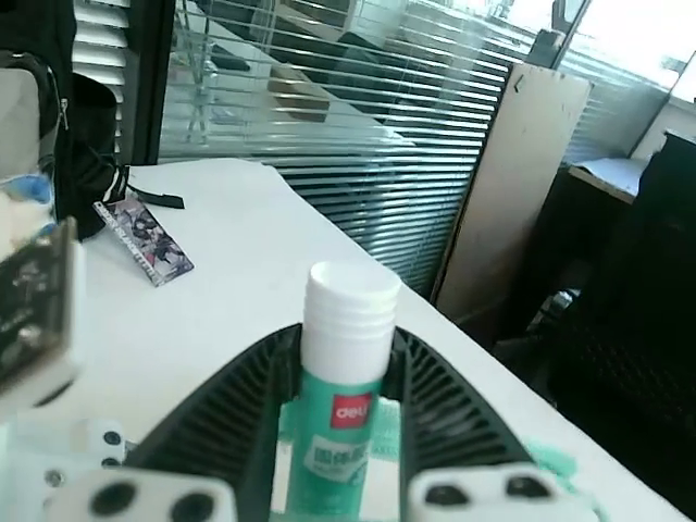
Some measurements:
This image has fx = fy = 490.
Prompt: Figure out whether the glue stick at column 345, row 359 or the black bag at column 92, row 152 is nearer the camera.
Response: the glue stick

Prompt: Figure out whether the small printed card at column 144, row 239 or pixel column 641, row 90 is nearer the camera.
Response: the small printed card at column 144, row 239

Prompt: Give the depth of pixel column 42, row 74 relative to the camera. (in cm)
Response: 37 centimetres

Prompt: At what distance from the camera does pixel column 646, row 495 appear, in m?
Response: 0.45 metres

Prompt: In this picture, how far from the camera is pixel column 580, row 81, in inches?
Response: 46 inches

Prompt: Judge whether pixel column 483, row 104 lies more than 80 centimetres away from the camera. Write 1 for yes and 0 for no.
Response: 1

